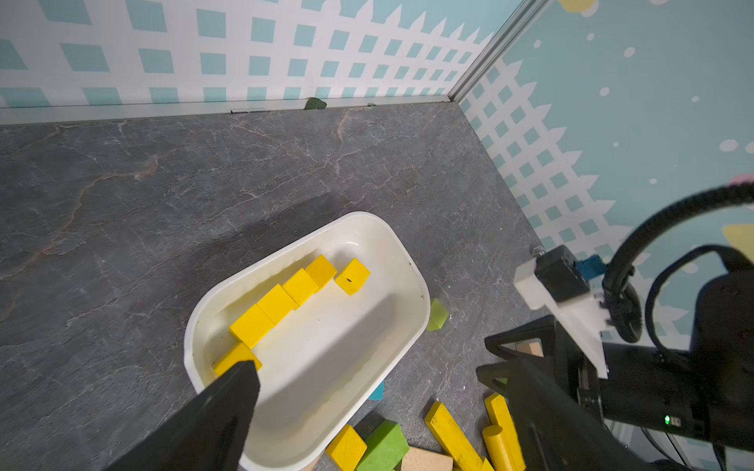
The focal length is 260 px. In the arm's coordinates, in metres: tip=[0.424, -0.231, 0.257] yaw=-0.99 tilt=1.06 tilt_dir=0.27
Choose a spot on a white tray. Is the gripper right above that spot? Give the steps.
White tray: at (333, 349)
Where the gripper would land: (274, 383)
Gap right in the image ≈ 0.063 m
Gap up in the image ≈ 0.034 m
Image right, in the arm's axes = (cos(yaw), sin(yaw)) = (cos(-0.99), sin(-0.99)) = (0.549, -0.836)
Image up, in the arm's axes = (-sin(yaw), cos(yaw)) = (0.836, 0.549)
Move = gap right × image right + gap up × image up = 0.063 × (0.549, -0.836) + 0.034 × (0.836, 0.549) = (0.063, -0.034) m
Goal = tip + move = (0.424, -0.231) + (0.063, -0.034) = (0.487, -0.265) m
Distance to move = √(0.063² + (-0.034)²) = 0.072 m
Lined up (within 0.02 m)? 0.072 ≥ 0.02, so no
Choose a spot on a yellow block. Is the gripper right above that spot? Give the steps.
Yellow block: at (443, 427)
Where the gripper would land: (274, 383)
Gap right in the image ≈ 0.214 m
Gap up in the image ≈ -0.046 m
Image right, in the arm's axes = (cos(yaw), sin(yaw)) = (cos(-0.99), sin(-0.99)) = (0.549, -0.836)
Image up, in the arm's axes = (-sin(yaw), cos(yaw)) = (0.836, 0.549)
Move = gap right × image right + gap up × image up = 0.214 × (0.549, -0.836) + (-0.046) × (0.836, 0.549) = (0.079, -0.204) m
Goal = tip + move = (0.424, -0.231) + (0.079, -0.204) = (0.503, -0.435) m
Distance to move = √(0.079² + (-0.204)²) = 0.219 m
Lined up (within 0.02 m)? 0.219 ≥ 0.02, so no
